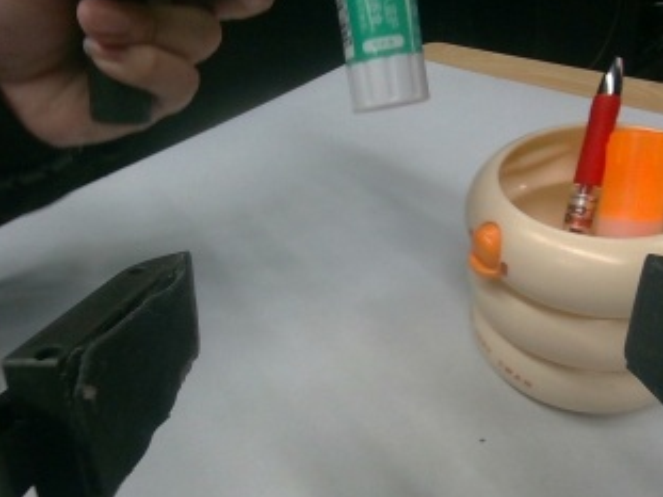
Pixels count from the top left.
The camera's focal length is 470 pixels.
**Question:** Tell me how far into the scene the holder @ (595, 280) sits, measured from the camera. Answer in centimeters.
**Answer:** 14.9 cm from the camera.

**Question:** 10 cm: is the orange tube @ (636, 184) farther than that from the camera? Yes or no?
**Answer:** yes

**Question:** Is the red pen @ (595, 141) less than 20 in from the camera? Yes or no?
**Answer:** yes

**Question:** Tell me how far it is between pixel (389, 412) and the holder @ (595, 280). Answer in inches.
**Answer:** Approximately 4.7 in.

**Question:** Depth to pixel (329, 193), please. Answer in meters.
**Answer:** Somewhere near 0.385 m.

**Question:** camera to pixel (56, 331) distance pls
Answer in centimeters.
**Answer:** It's 6.6 cm away.

